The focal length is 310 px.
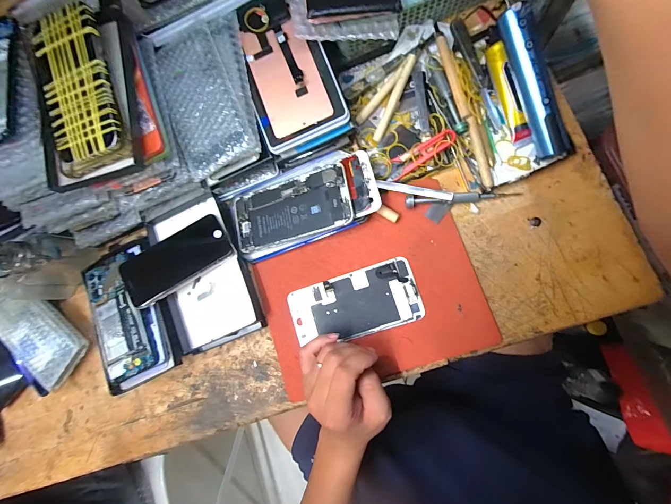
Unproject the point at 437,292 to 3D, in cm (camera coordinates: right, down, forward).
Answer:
(11.6, 4.6, 36.0)

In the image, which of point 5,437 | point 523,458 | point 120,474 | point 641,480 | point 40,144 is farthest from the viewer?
point 120,474

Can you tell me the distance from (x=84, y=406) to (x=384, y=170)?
0.509 m

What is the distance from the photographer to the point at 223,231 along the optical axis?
0.393 meters

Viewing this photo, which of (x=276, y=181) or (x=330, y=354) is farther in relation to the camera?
(x=276, y=181)

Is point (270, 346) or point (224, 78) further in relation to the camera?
point (270, 346)

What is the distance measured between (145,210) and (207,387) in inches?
9.61

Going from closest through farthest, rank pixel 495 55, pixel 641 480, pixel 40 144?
1. pixel 40 144
2. pixel 495 55
3. pixel 641 480

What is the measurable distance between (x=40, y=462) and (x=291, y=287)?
419mm

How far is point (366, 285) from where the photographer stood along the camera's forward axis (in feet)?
1.231

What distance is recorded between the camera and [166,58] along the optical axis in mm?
369

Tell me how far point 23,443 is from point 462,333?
23.90 inches

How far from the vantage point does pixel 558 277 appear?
1.130 feet

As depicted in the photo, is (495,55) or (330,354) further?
(495,55)

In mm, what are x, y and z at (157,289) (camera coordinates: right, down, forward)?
(-222, 47, 393)

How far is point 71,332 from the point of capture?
41.1 centimetres

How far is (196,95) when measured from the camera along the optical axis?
0.357 meters

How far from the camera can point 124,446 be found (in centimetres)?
41.1

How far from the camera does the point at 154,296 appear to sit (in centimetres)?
38.4

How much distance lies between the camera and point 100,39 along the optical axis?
0.991 ft

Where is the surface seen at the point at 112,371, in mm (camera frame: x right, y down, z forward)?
(-270, 144, 381)

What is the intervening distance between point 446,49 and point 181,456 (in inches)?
53.00

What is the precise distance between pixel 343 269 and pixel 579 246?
261 millimetres
